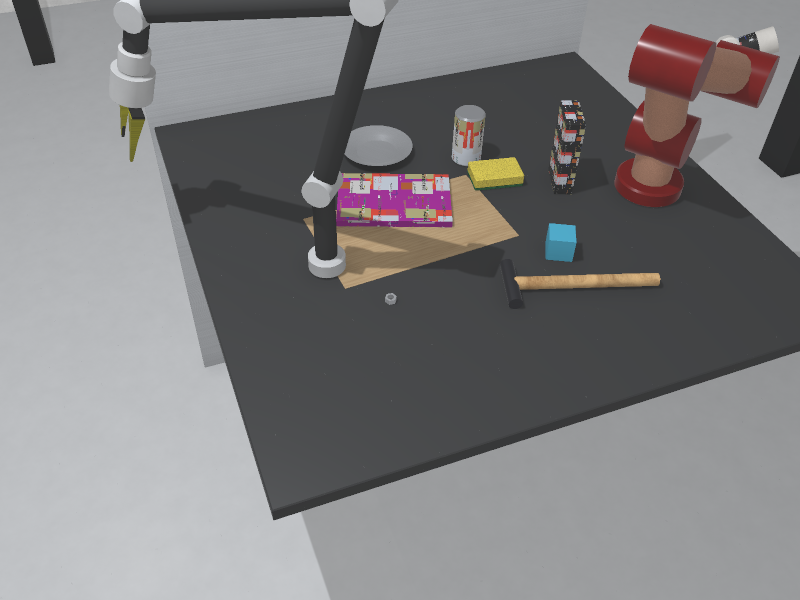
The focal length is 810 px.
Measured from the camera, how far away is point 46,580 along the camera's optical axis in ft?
6.592

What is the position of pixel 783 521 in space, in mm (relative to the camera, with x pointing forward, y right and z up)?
(2168, 1029, -594)

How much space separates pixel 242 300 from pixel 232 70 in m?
0.661

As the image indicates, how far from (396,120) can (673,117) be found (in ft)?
2.187

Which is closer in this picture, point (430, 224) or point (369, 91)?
point (430, 224)

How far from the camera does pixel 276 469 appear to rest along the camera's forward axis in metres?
1.241

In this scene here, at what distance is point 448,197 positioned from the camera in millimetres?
1707

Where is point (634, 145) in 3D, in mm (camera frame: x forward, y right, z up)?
(1666, 484, 319)

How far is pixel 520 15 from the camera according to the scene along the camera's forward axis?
206.4 cm

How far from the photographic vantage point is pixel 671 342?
4.743ft

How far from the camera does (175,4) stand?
128.6 cm

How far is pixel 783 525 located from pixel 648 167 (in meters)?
1.118

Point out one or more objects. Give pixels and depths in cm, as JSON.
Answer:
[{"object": "plate", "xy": [378, 145], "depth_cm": 185.9}, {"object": "hammer", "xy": [567, 282], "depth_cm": 152.1}]

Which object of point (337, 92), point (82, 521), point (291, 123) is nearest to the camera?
point (337, 92)

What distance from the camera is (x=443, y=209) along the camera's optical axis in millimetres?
1678

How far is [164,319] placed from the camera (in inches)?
104.35

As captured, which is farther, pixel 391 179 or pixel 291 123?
pixel 291 123

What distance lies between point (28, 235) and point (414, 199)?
185.2 cm
